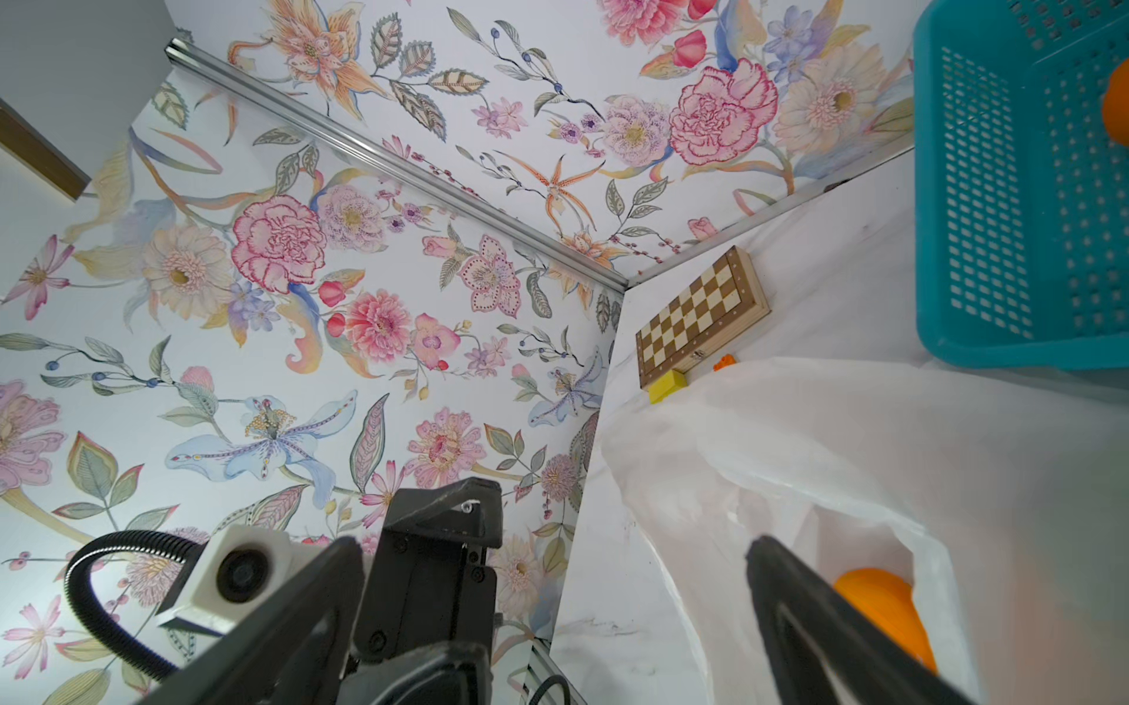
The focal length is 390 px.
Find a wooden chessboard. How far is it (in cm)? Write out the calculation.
Location: (723, 302)
Edges: (638, 361), (755, 276)
Apparent size = √((755 − 638)² + (361 − 276)²) = 145 px
Real size ≈ 23.9 cm
Depth = focal length × real size ÷ apparent size = 390 × 23.9 ÷ 145 = 64.3 cm
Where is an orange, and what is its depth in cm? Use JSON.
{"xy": [872, 588], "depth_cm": 30.9}
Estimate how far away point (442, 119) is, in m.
0.683
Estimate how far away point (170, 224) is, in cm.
64.7
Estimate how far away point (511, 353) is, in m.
0.859
